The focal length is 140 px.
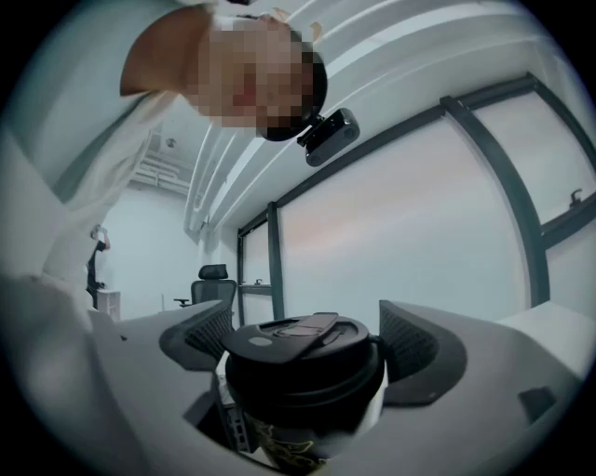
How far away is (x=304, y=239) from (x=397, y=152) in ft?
2.998

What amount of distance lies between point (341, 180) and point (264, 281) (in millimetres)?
1218

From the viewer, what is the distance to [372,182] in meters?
0.809

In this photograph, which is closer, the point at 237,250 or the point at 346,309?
the point at 346,309

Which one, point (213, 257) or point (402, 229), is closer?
point (402, 229)

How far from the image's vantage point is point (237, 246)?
2.003 meters

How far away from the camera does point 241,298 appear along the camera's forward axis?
5.818 feet

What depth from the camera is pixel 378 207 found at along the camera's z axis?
2.502 feet

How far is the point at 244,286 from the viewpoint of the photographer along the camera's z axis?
5.619 ft

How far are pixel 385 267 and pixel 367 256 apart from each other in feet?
0.392

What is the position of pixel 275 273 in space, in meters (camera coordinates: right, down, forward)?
(-0.224, 0.347, 1.250)

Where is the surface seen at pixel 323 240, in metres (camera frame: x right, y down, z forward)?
(0.173, 0.033, 1.017)

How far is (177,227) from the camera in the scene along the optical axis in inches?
87.43

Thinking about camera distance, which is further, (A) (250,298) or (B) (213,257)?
(B) (213,257)

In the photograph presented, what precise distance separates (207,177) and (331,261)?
64.25 inches

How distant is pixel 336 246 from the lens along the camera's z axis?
3.052 ft

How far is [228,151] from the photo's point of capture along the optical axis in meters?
1.007
